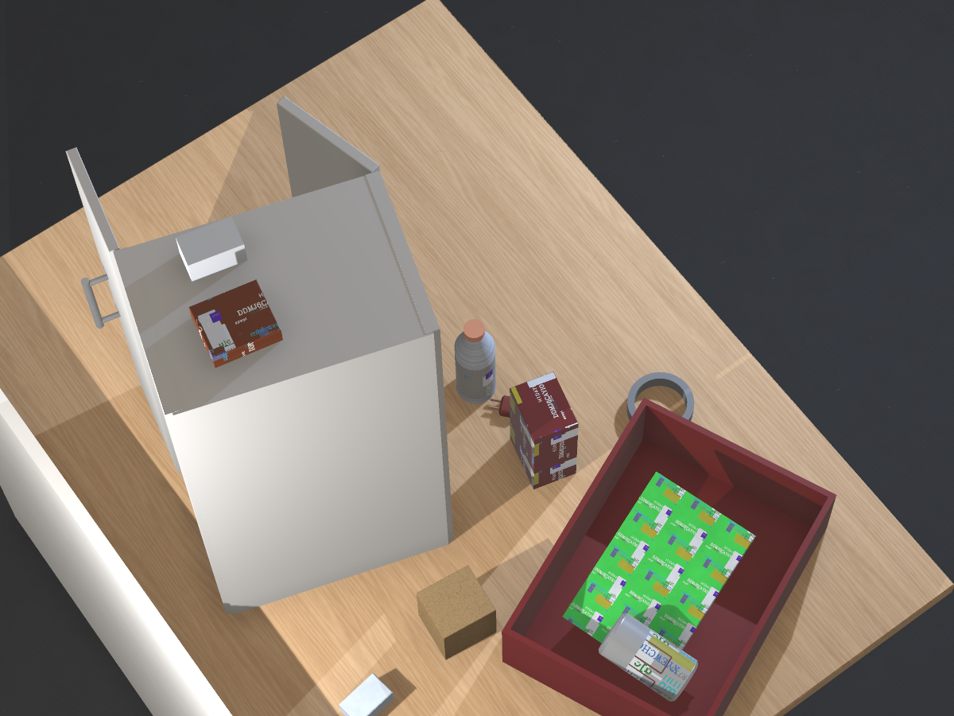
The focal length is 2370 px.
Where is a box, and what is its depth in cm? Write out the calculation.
Location: (456, 612)
Edges: (439, 580), (474, 643)
Size in the image = sqrt((474 - 439)^2 + (643 - 580)^2) = 72 px
Actual size: about 10.4 cm
Depth = focal length * actual size / size in the image = 2370 * 10.4 / 72 = 342.3 cm
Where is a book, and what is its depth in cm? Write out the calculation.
Location: (661, 566)
Edges: (609, 544), (708, 608)
Size in the image = sqrt((708 - 609)^2 + (608 - 544)^2) = 118 px
Actual size: about 16.2 cm
Depth = focal length * actual size / size in the image = 2370 * 16.2 / 118 = 325.4 cm
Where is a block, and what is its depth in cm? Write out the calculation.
Location: (211, 248)
Edges: (183, 259), (240, 237)
Size in the image = sqrt((240 - 183)^2 + (259 - 237)^2) = 61 px
Actual size: about 7.2 cm
Depth = focal length * actual size / size in the image = 2370 * 7.2 / 61 = 279.7 cm
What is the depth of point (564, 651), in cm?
327.7
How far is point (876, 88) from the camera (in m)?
4.659
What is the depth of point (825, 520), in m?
3.281
